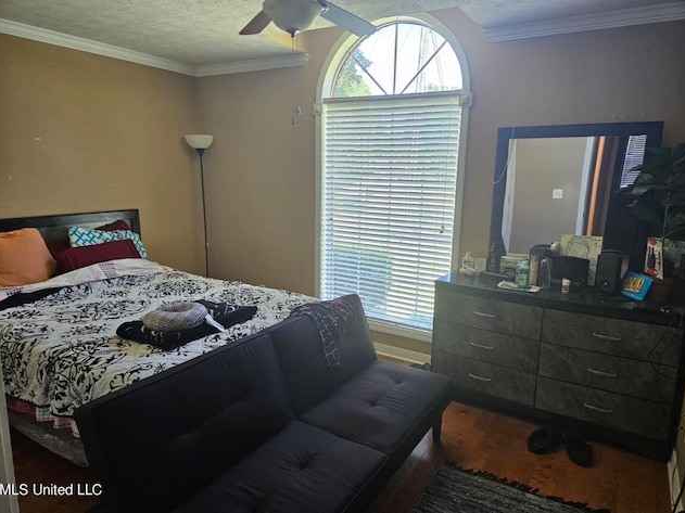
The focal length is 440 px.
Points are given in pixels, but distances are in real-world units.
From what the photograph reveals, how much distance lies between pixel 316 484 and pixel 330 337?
0.85 meters

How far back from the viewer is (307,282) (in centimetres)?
405

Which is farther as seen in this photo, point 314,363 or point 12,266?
point 12,266

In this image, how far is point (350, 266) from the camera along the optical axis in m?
3.83

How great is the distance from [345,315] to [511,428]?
1245 mm

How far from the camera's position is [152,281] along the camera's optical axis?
3.36 metres

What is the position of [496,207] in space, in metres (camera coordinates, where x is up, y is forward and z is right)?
(0.34, 3.09, 1.08)

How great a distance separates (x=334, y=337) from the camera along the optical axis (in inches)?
93.5

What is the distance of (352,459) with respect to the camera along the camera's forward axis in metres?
1.73

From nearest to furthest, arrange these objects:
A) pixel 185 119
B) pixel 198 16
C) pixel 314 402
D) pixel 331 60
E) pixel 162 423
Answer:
pixel 162 423, pixel 314 402, pixel 198 16, pixel 331 60, pixel 185 119

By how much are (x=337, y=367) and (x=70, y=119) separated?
292 cm

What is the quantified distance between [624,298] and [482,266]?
35.2 inches

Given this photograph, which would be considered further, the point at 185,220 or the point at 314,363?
the point at 185,220

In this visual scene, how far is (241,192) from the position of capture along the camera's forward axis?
4.29m

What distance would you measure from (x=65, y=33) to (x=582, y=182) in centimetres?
379

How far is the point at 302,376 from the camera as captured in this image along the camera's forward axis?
2.14 metres

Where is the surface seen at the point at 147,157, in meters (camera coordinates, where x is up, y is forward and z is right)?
(0.90, 4.04, -1.78)

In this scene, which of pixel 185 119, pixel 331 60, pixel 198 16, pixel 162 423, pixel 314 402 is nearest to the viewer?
pixel 162 423

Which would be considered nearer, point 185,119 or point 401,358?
point 401,358

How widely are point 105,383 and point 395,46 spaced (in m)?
3.03

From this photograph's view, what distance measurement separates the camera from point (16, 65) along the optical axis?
313 cm

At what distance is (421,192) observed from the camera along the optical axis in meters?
3.38

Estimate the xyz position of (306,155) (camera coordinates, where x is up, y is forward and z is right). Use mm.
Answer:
(879, 3850, -312)
